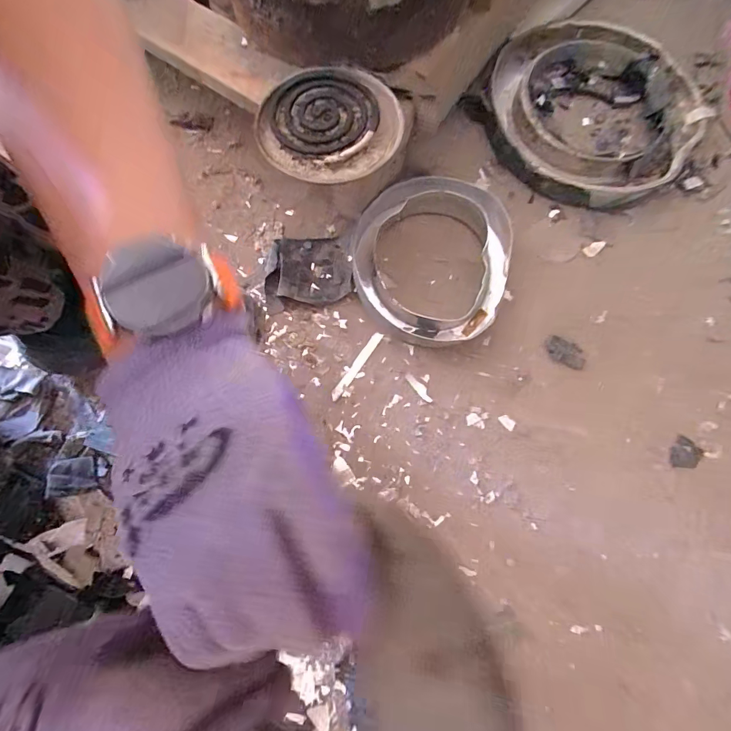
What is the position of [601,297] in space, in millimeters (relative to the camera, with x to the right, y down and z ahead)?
(300, -86, 509)

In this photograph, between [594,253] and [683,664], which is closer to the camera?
[683,664]

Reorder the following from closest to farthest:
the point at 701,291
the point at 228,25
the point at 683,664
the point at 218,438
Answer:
the point at 218,438
the point at 683,664
the point at 228,25
the point at 701,291

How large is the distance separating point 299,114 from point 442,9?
0.561 ft

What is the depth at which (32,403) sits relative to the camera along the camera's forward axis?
451mm

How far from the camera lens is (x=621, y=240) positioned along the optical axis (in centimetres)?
53.0

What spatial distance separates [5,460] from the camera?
0.422 metres

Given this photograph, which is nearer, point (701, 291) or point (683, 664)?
point (683, 664)

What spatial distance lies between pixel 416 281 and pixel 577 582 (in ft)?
1.266

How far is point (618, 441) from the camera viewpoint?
0.466m

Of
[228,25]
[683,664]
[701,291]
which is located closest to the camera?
[683,664]

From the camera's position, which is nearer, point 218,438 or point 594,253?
point 218,438

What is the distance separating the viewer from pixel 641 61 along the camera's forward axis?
21.89 inches

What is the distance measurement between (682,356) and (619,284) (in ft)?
0.375

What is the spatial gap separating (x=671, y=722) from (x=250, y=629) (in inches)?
20.27

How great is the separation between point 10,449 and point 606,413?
66.3 cm

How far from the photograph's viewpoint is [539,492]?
0.451 m

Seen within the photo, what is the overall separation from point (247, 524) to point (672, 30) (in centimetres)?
100.6

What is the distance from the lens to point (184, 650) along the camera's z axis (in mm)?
130

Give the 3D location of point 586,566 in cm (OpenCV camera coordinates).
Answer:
(23.8, 21.6, 43.1)

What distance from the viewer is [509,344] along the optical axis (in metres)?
0.497

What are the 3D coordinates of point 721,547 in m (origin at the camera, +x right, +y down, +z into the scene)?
(0.391, 0.200, 0.440)

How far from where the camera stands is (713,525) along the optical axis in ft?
1.454
